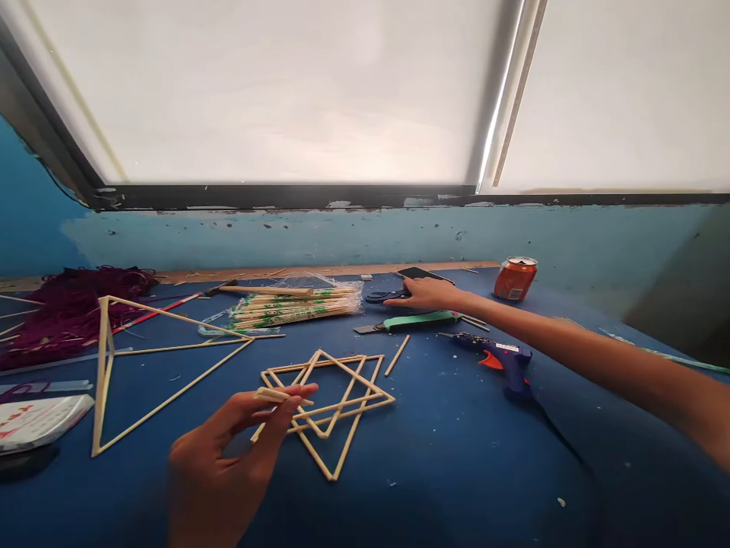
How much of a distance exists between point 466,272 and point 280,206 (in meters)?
0.557

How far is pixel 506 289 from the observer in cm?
49.0

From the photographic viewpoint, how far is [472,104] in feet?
1.863

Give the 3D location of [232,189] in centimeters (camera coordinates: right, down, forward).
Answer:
(-33.9, -28.6, 64.3)

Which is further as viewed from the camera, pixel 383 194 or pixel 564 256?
pixel 564 256

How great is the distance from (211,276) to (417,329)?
0.580 m

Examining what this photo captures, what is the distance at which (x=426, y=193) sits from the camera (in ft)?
2.204

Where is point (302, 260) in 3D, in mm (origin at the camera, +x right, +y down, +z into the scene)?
(-192, -55, 756)

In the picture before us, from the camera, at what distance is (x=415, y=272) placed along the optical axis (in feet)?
2.093

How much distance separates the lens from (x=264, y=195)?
2.142ft

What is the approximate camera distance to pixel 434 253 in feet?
2.570

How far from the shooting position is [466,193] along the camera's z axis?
68.2 centimetres

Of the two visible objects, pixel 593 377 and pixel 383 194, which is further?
pixel 383 194

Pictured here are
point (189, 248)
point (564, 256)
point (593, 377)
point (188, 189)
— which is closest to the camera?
point (593, 377)

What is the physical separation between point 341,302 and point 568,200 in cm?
80.4

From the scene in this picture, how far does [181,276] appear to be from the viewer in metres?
0.684

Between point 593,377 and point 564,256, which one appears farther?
point 564,256

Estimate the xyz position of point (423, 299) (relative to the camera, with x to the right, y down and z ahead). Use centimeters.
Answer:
(10.1, 5.7, 40.7)

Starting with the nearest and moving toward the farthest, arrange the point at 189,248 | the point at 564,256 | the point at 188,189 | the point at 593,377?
the point at 593,377, the point at 188,189, the point at 189,248, the point at 564,256

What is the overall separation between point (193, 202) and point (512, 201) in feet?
2.904

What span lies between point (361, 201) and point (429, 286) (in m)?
0.410

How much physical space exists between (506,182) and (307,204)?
22.80 inches

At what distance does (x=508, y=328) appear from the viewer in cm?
30.4
